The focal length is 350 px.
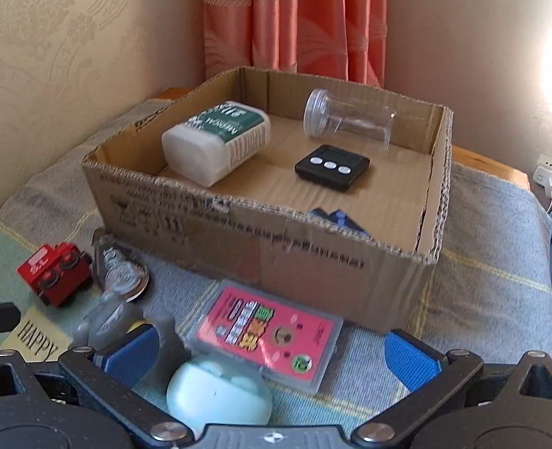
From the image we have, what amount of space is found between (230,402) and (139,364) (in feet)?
0.26

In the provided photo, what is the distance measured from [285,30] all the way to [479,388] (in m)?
0.60

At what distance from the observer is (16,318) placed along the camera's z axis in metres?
0.16

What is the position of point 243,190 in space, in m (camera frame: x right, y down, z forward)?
(-0.028, -0.030, 0.303)

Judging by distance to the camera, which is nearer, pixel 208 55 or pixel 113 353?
pixel 113 353

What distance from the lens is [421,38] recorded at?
0.86 meters

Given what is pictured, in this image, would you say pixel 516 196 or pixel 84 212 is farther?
pixel 516 196

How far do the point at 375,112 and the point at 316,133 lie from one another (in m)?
0.07

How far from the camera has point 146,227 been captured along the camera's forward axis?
0.816 feet

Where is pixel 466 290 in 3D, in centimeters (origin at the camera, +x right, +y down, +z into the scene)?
(15.2, 5.0, 24.7)

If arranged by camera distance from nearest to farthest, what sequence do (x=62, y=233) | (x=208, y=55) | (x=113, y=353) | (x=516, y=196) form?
(x=113, y=353), (x=62, y=233), (x=516, y=196), (x=208, y=55)

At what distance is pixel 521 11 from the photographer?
0.67m

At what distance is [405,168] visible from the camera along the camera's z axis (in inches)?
13.57

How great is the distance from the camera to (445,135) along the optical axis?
0.29 meters

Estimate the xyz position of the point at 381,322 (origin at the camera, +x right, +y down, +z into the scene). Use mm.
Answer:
(66, 60, 205)

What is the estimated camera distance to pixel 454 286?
0.25 metres

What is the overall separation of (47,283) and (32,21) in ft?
1.04

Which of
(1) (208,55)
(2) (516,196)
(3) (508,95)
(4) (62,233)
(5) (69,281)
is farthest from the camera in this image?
(3) (508,95)

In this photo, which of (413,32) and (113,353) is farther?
(413,32)

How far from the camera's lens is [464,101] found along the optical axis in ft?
3.01

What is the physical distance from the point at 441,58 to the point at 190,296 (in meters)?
1.00

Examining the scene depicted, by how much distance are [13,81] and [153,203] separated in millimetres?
284

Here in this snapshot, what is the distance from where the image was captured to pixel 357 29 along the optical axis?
0.67 m
